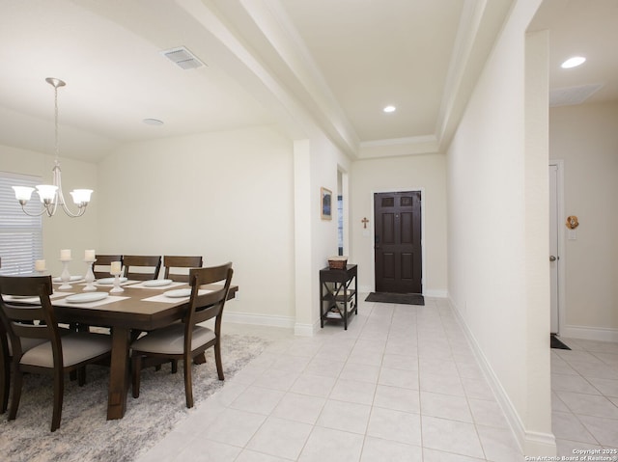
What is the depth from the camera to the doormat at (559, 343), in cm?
309.0
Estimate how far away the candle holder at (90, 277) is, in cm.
273.0
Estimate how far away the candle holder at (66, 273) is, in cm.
277.9
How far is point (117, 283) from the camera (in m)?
2.56
